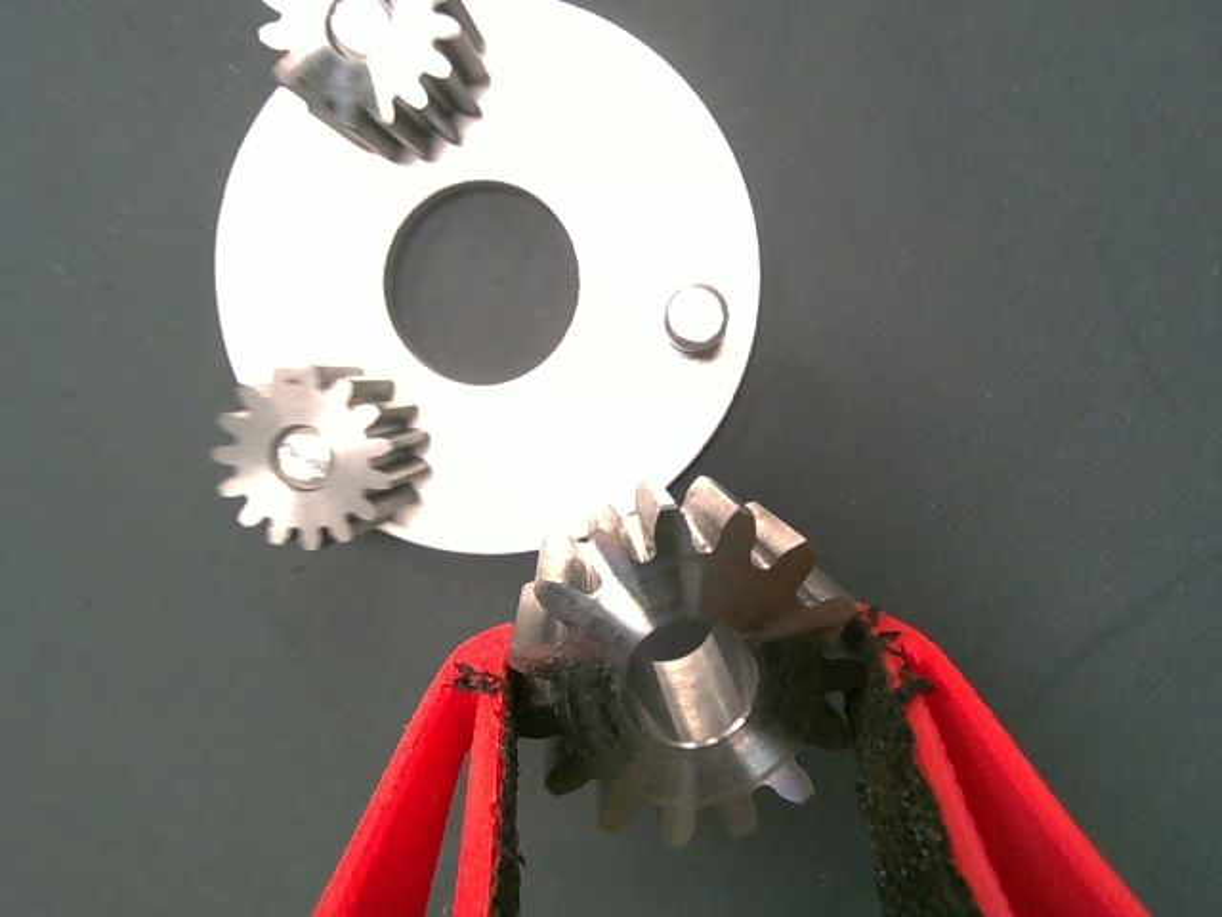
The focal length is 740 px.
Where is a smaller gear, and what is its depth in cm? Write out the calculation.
Pixel: (388, 71)
Endpoints: (279, 81), (487, 81)
Apparent size = 487 − 279 = 208 px
True size ≈ 4.7 cm
Distance from the camera = focal length × true size / apparent size = 740 × 4.7 / 208 = 16.7 cm
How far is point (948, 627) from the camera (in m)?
0.19
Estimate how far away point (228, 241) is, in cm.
18.6
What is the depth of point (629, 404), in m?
0.19
